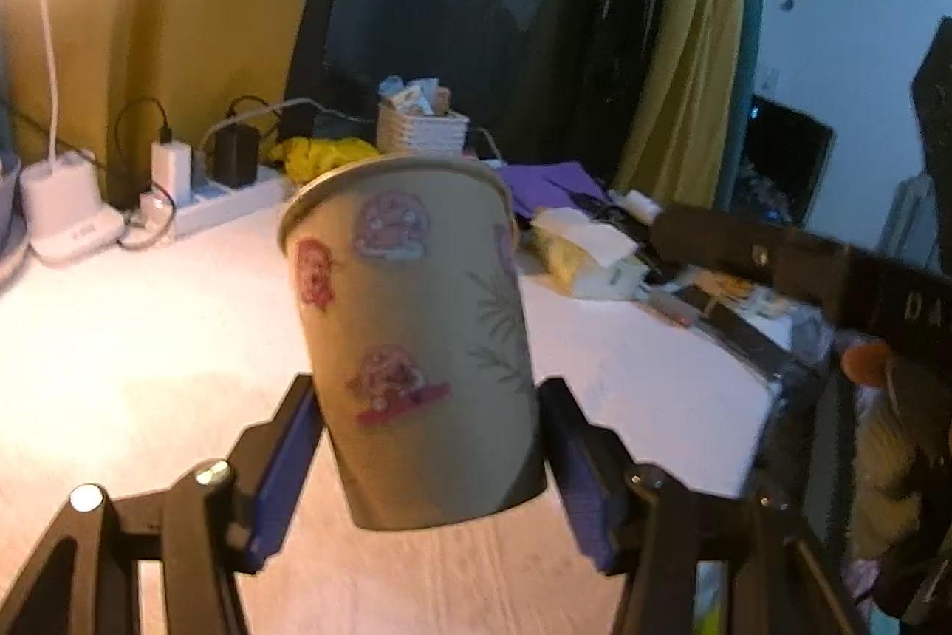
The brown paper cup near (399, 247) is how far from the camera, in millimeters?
I'd say 99 millimeters.
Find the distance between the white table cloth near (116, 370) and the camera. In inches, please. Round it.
Looks like 9 inches.
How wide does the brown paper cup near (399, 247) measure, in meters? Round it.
Around 0.05 meters across.
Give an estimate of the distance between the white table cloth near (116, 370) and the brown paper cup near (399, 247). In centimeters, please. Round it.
Roughly 25 centimeters.
